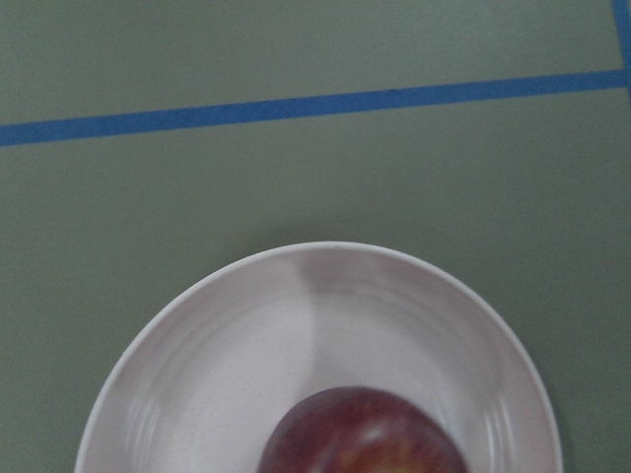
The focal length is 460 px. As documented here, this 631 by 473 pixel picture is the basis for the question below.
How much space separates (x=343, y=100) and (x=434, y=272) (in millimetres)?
98

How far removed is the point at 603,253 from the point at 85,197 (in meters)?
0.258

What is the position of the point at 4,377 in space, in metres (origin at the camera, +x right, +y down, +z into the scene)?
(-0.140, 0.063, 0.204)

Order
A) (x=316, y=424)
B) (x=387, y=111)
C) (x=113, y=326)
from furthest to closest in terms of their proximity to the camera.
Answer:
(x=387, y=111) → (x=113, y=326) → (x=316, y=424)

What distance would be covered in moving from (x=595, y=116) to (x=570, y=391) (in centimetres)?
14.3

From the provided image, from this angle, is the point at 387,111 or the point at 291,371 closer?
the point at 291,371

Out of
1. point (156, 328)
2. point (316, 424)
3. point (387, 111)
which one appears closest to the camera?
point (316, 424)

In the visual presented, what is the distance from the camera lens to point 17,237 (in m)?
0.211

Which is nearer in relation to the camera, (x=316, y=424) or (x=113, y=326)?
(x=316, y=424)

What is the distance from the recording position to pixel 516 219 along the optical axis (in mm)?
232

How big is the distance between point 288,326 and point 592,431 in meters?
0.158

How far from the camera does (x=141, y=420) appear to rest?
198mm

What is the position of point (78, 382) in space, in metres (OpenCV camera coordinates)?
(-0.107, 0.065, 0.207)

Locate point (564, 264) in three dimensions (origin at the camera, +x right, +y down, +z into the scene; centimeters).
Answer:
(12.6, 1.3, 23.1)

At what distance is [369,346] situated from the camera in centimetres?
21.5

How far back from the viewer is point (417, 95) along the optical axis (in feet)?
0.770

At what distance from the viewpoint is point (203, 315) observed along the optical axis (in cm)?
19.9

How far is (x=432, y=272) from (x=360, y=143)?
0.075 metres

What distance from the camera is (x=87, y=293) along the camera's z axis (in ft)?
0.692

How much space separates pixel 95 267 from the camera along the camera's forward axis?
0.213m

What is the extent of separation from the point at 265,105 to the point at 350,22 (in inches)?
2.48

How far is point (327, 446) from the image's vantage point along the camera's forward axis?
0.151m

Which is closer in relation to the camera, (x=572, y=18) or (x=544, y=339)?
(x=544, y=339)
